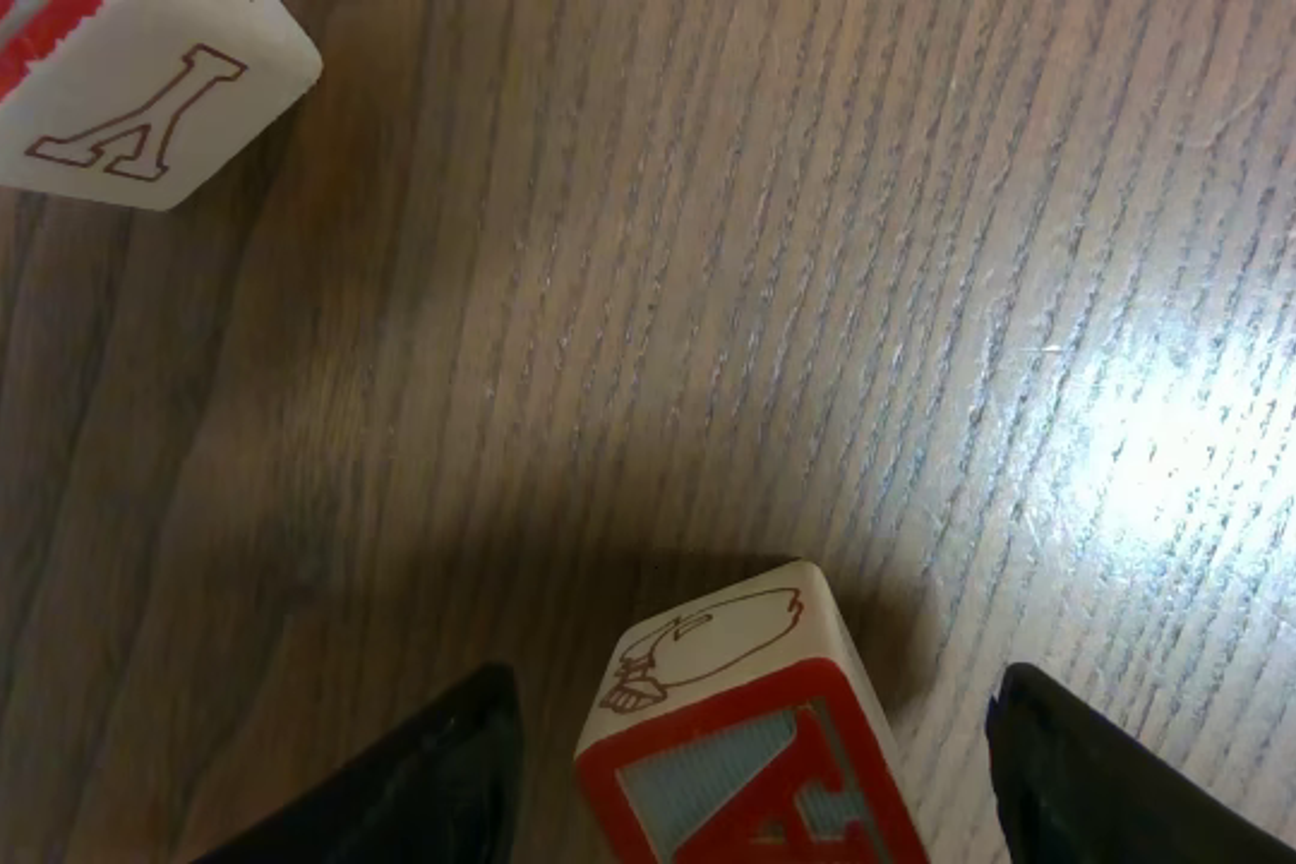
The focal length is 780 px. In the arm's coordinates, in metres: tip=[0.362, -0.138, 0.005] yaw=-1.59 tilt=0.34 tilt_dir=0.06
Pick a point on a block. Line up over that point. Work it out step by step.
Block: pixel (735, 742)
Spot straight below the gripper: (741, 709)
Gap right in the picture: about 0.000 m
Gap up in the picture: about 0.005 m (as if seen from straight overhead; perspective puts the point's pixel below the landing spot)
Picture right, in the arm's axes = (cos(yaw), sin(yaw)) = (cos(-1.59), sin(-1.59)) = (-0.019, -1.000)
Picture up, in the arm's axes = (-sin(yaw), cos(yaw)) = (1.000, -0.019)
Move = gap right * picture right + gap up * picture up = 0.000 * (-0.019, -1.000) + 0.005 * (1.000, -0.019) = (0.005, 0.000) m
Target = tip + move = (0.362, -0.138) + (0.005, 0.000) = (0.367, -0.138) m
Distance to move = sqrt(0.005^2 + 0.000^2) = 0.005 m
Lined up before the move (within 0.02 m)? 0.005 < 0.02, so yes
